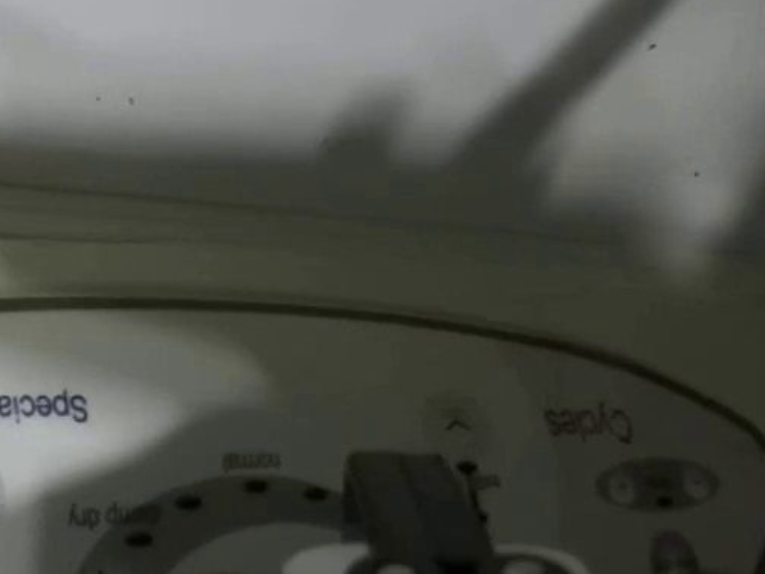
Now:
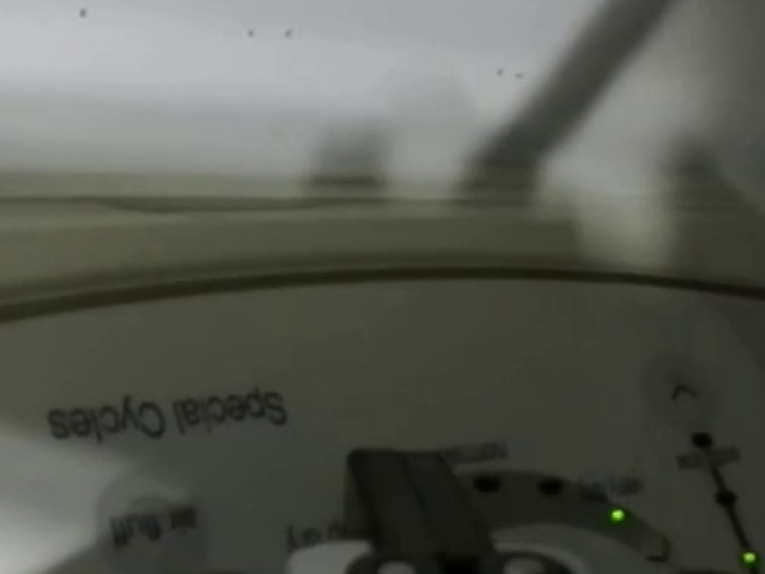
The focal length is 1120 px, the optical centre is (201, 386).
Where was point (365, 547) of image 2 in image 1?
on the gripper
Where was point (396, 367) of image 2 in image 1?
[194, 383]
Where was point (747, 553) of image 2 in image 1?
hidden
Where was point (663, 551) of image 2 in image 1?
hidden
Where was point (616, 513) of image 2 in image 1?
hidden
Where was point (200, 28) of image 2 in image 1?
[51, 93]
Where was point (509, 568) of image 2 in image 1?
on the gripper
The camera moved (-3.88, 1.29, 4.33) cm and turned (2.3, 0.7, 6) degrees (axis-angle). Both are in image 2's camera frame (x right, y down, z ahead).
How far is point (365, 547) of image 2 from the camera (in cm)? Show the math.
Same point in image 1: it moves with the camera, so can't triangulate
Depth ≈ 14.3 cm
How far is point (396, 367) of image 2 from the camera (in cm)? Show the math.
Same point in image 1: (194, 383)
Lens distortion: small
With the camera's turn undone = (194, 383) rotated by (-2.3, -0.7, -6) degrees = (182, 429)
Parallax in x = 182 - 396 = -214 px
Pixels from centre = 182 - 201 = -19 px
Depth = (focal length · move right - pixels from centre · move ahead) / parallax = (1120 · (-3.88) - (-19) · 4.33) / (-214) = (-4345.6 - (-82.27)) / (-214) = -4263.33 / (-214) = 19.9 cm
